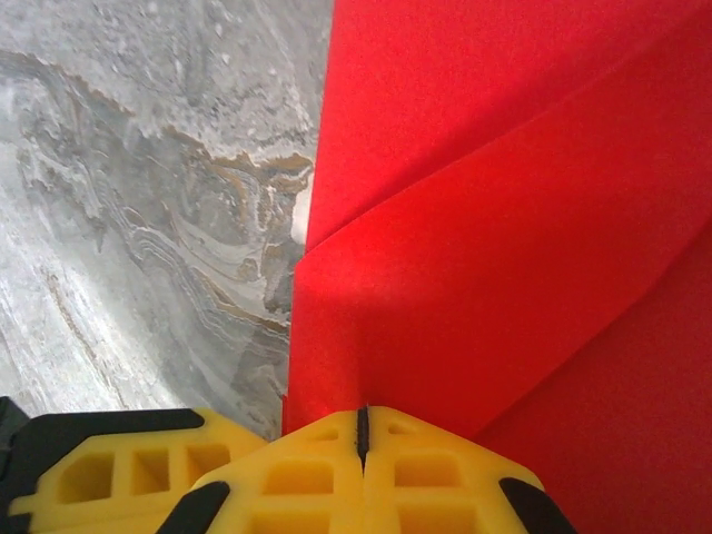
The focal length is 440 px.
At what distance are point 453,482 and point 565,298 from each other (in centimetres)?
3.4

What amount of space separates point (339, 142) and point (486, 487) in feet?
0.212

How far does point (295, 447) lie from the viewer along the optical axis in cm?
7.4

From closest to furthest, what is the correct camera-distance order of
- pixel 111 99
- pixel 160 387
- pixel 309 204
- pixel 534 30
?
pixel 534 30
pixel 309 204
pixel 111 99
pixel 160 387

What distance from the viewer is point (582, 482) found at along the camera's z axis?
6.9 cm

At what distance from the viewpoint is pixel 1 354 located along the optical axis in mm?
386

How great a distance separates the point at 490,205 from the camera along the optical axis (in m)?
0.068

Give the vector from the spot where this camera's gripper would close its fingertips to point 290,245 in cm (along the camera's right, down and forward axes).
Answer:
(-1.7, -4.1, 1.1)

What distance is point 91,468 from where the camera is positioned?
0.319 feet

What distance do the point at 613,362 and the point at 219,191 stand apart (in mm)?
100

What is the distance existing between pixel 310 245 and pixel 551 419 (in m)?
0.058

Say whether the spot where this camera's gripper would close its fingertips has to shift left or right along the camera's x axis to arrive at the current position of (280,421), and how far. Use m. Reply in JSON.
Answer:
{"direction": "left", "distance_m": 0.023}

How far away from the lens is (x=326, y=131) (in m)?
0.088

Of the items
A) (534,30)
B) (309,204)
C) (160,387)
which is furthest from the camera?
(160,387)

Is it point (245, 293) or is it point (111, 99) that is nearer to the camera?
point (245, 293)

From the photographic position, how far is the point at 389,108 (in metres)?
0.076

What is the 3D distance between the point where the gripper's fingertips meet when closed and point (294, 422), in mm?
28

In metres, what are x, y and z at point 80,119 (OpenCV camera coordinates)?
(-0.108, -0.058, 0.167)

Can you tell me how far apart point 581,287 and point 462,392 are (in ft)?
0.094

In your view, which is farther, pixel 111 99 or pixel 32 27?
pixel 32 27

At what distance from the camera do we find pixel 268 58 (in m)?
0.096

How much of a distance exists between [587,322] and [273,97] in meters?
0.078

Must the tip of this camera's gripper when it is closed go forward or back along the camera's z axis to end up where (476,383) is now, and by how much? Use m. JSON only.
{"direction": "back", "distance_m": 0.017}

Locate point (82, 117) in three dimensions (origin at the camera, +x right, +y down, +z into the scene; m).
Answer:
(-0.106, -0.058, 0.165)

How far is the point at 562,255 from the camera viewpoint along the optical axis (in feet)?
0.207

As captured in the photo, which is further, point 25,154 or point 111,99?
point 25,154

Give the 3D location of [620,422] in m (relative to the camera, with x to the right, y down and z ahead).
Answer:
(0.039, 0.023, 0.064)
